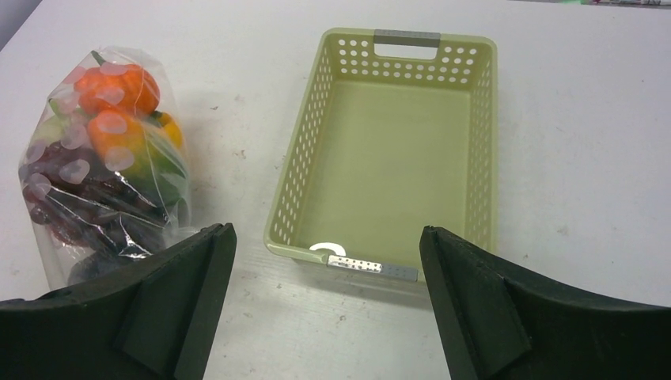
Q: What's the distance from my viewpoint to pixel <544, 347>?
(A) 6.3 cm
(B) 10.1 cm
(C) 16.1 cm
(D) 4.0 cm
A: (A) 6.3 cm
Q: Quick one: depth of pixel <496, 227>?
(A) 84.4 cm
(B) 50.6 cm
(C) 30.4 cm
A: (C) 30.4 cm
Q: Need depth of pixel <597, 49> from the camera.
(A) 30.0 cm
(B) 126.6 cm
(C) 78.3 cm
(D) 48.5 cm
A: (D) 48.5 cm
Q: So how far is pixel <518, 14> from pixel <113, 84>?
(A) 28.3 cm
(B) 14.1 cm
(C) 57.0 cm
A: (C) 57.0 cm
